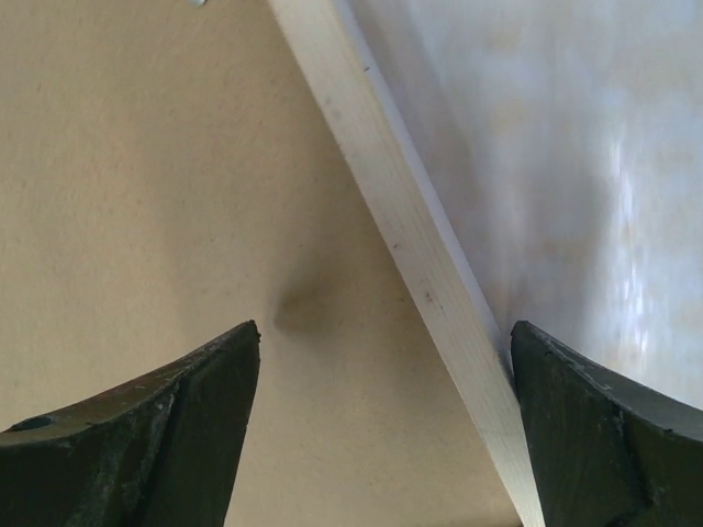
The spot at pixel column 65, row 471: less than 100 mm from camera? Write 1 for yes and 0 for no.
1
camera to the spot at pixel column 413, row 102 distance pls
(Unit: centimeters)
14.2 cm
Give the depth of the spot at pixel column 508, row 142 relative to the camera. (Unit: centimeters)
13.6 cm
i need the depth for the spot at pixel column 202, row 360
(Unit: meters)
0.111 m
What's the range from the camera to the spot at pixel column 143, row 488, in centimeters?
8.2 cm
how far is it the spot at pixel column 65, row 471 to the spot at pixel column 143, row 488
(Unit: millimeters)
22 mm
